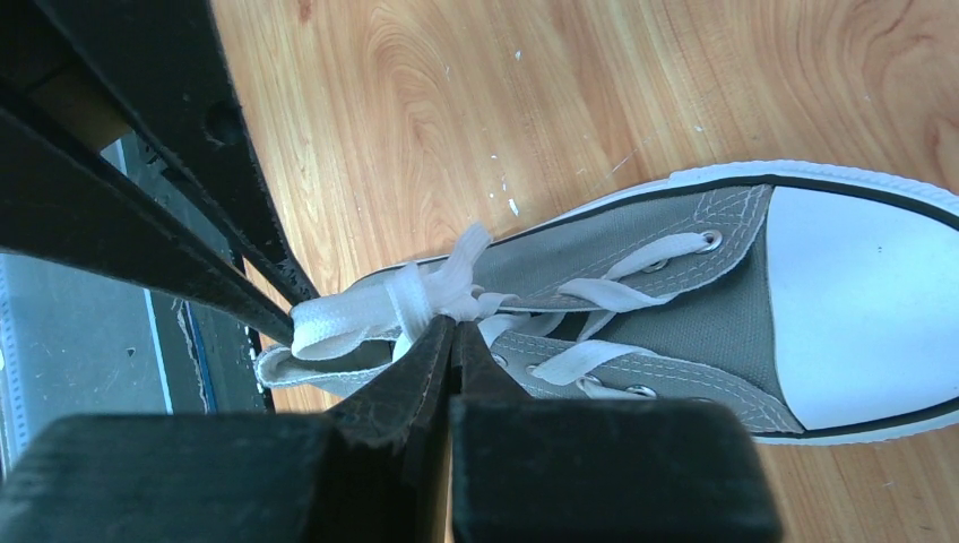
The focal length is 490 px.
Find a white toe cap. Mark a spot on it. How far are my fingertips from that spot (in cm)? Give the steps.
Where the fingertips would meet: at (455, 327), depth ≈ 14.9 cm
White toe cap: at (864, 257), depth ≈ 12.5 cm
Forward = object depth - fingertip depth = 12.5 - 14.9 = -2.4 cm
Right of the fingertips ≈ 10.7 cm
Down from the fingertips ≈ -2.1 cm
Distance = √(forward² + right² + down²) = √((-2.4)² + 10.7² + (-2.1)²) = 11.2 cm
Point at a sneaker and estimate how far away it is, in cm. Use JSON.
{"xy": [744, 285], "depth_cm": 13.8}
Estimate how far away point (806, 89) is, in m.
0.17
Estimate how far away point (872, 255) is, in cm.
12.4
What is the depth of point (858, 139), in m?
0.16
